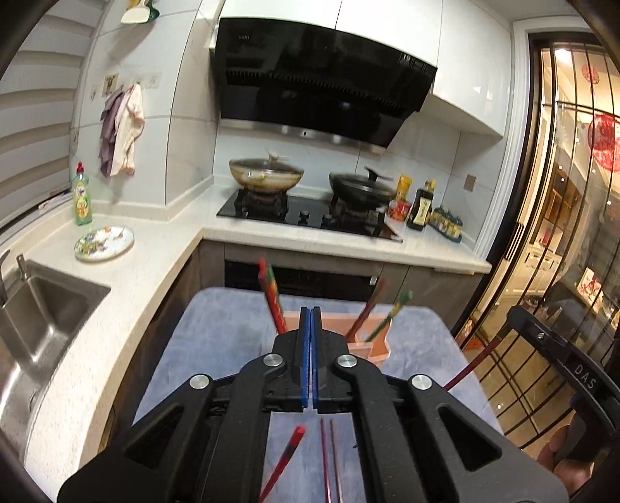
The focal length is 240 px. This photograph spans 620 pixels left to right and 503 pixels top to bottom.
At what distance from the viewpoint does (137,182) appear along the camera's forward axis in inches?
24.89

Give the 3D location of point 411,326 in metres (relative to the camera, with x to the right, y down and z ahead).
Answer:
(0.268, 0.202, 0.573)

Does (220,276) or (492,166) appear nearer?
(220,276)

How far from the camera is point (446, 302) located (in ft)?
3.443

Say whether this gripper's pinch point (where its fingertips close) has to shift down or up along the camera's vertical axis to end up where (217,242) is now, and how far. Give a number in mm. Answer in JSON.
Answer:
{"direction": "up", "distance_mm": 65}

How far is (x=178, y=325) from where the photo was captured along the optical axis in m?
0.445

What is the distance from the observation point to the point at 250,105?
3.141 feet

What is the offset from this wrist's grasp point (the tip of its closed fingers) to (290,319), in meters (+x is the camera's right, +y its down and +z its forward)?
(-0.031, 0.068, 0.218)

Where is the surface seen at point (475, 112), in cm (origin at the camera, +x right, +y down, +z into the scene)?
(77.6, -65.7, 77.9)

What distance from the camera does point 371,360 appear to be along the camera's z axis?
0.333 m

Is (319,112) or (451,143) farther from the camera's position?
(451,143)

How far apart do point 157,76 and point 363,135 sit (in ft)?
3.227

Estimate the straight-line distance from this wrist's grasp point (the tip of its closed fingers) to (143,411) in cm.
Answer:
37.4

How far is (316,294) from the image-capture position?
3.035 feet

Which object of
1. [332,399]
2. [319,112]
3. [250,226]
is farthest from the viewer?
[319,112]

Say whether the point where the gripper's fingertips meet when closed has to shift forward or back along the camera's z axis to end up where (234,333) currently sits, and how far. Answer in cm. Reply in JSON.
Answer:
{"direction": "forward", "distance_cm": 33.3}

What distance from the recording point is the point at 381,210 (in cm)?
105.3

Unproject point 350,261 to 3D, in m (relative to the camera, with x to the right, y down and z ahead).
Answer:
(0.145, 0.038, 0.863)

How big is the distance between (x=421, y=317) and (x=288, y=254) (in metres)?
0.482

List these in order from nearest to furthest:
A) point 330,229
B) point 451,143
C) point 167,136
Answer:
point 167,136
point 330,229
point 451,143

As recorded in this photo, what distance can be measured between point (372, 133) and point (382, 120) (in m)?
0.095

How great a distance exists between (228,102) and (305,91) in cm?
37.4

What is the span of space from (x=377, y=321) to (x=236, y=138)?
115.6 centimetres

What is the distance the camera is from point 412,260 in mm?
878

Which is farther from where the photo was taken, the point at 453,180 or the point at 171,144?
the point at 453,180

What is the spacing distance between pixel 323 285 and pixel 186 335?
1.883ft

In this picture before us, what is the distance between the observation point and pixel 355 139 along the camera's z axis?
1129mm
